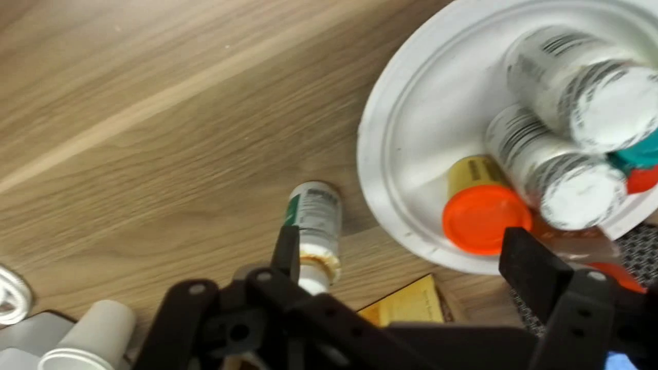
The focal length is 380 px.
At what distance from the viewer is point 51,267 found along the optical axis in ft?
1.15

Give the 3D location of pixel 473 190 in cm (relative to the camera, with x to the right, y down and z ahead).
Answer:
(8.4, 0.2, 22.2)

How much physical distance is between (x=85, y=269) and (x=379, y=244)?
27.2 cm

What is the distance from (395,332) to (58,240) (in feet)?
1.15

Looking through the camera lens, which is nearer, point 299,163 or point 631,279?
point 631,279

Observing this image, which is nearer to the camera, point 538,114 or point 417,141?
point 538,114

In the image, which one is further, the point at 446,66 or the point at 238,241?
the point at 238,241

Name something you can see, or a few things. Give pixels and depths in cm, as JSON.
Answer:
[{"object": "plate", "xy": [424, 141], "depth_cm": 26.4}, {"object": "small bottle", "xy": [317, 219], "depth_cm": 24.6}]

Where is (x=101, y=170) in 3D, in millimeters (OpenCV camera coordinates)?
(-178, -13, 292)

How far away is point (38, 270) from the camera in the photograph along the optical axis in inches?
13.98

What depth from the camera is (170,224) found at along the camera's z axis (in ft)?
1.04

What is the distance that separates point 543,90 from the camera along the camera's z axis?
185 millimetres

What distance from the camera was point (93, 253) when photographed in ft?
1.11

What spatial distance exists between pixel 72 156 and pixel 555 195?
0.32 meters

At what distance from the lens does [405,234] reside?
28.6 cm

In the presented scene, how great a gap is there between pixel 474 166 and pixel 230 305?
194 mm

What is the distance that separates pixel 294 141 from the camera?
0.27 meters

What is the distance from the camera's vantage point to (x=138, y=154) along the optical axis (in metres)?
0.28
